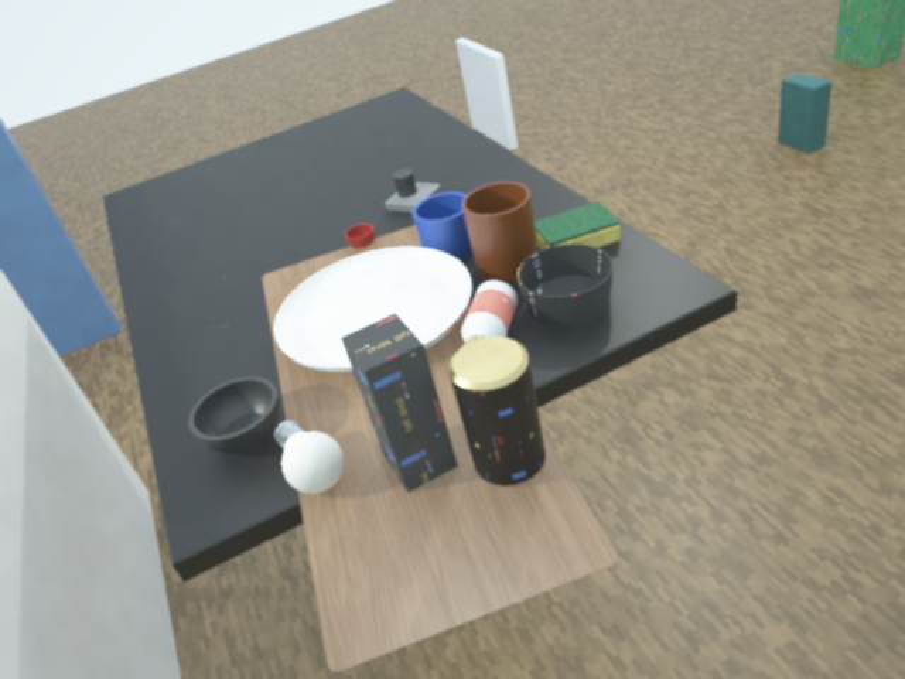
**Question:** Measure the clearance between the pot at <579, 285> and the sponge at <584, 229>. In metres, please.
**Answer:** 0.036

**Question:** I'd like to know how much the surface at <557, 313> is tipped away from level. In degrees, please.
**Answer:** 82

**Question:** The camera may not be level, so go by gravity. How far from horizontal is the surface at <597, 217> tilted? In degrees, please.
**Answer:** 0

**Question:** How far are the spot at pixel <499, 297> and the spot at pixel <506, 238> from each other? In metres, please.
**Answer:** 0.093

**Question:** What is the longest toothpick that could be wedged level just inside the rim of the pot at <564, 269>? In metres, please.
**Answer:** 0.101

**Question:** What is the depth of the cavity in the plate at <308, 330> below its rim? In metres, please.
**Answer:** 0.019

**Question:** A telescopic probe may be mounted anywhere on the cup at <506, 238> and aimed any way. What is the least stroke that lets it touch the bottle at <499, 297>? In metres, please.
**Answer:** 0.061

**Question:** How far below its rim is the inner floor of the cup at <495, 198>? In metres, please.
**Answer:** 0.089

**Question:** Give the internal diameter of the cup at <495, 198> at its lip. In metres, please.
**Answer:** 0.074

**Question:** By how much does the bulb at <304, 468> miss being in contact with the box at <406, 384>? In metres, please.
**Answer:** 0.035

